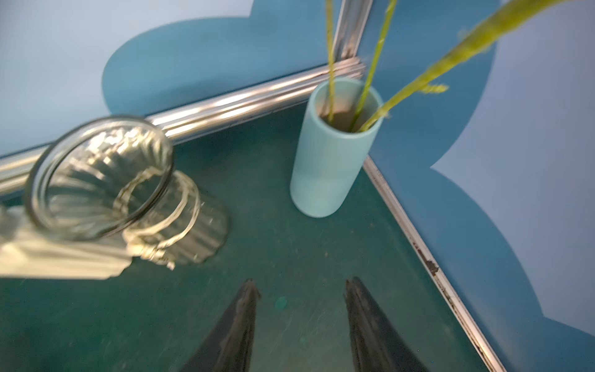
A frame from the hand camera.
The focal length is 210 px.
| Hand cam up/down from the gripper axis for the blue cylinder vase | Up. |
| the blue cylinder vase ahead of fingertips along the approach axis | 131 millimeters. |
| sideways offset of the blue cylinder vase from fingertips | 33 millimeters right. |
